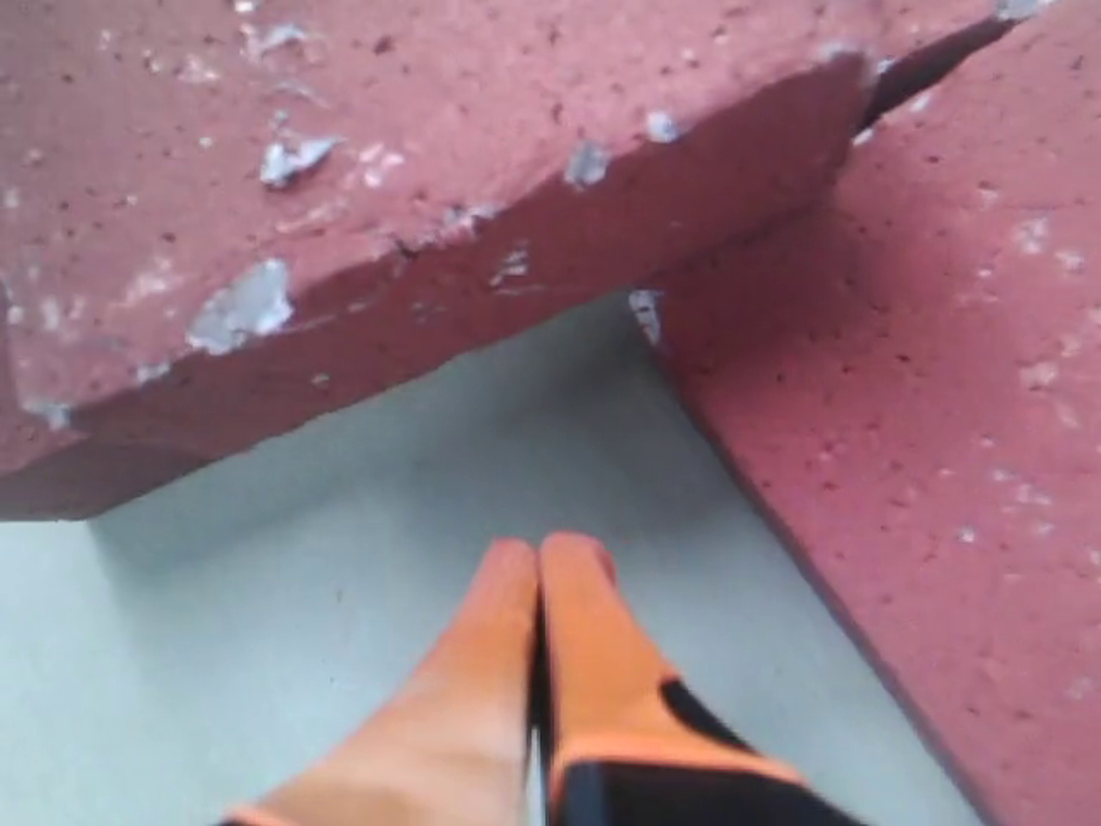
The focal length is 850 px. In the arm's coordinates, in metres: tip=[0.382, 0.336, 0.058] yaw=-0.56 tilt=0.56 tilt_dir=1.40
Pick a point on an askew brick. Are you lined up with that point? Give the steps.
Askew brick: pixel (888, 360)
Going straight down, the gripper lands at: (612, 569)
Gap right in the image ≈ 0.052 m
Gap up in the image ≈ 0.038 m
Image right, in the arm's axes = (cos(yaw), sin(yaw)) = (cos(-0.56), sin(-0.56)) = (0.847, -0.531)
Image up, in the arm's axes = (-sin(yaw), cos(yaw)) = (0.531, 0.847)
Move = gap right × image right + gap up × image up = 0.052 × (0.847, -0.531) + 0.038 × (0.531, 0.847) = (0.064, 0.005) m
New position = tip + move = (0.382, 0.336) + (0.064, 0.005) = (0.446, 0.341) m
Length of the move = √(0.064² + 0.005²) = 0.064 m
Lined up (within 0.02 m)? 0.064 ≥ 0.02, so no
